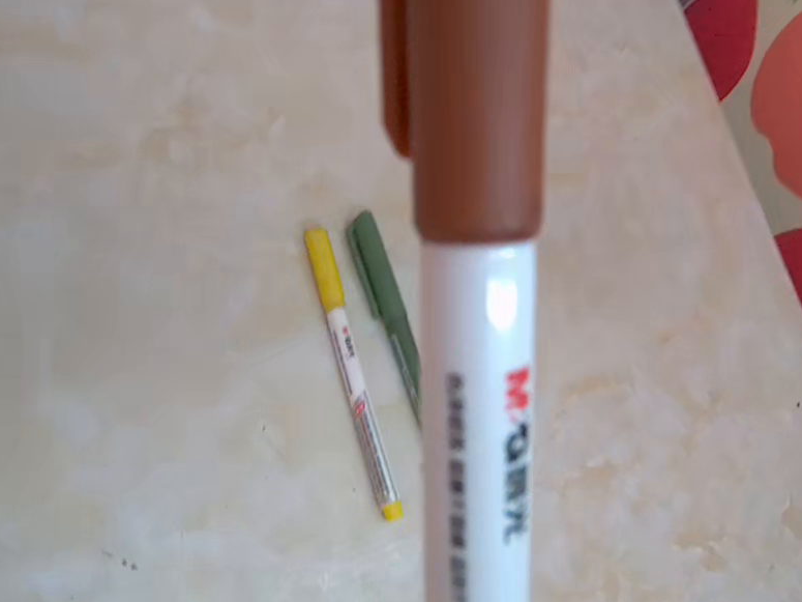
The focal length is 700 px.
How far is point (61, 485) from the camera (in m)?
0.263
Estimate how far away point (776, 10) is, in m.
0.686
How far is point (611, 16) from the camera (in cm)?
61.4
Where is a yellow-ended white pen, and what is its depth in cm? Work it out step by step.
Location: (315, 236)
Edges: (313, 229), (392, 521)
Apparent size = sqrt((392 - 313)**2 + (521 - 229)**2) = 302 px
True size ~ 14.0 cm
Distance = focal length * true size / apparent size = 700 * 14.0 / 302 = 32.5 cm
